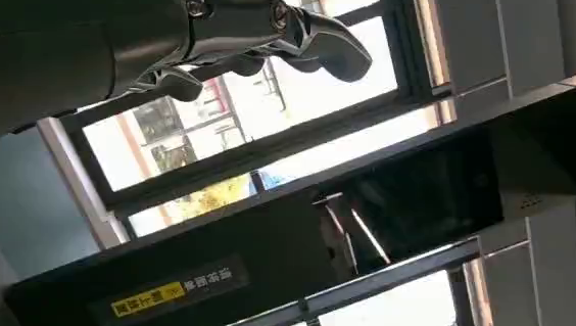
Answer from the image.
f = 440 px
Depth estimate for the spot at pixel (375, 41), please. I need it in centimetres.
Roughly 204.1 cm
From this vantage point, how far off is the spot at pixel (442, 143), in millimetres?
Roughly 462 mm
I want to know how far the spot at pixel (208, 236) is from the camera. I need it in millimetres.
Roughly 457 mm
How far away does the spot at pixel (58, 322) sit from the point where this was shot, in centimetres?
Roughly 45.9 cm
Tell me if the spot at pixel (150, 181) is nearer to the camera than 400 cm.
Yep
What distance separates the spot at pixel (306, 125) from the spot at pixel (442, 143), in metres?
Roughly 1.663 m
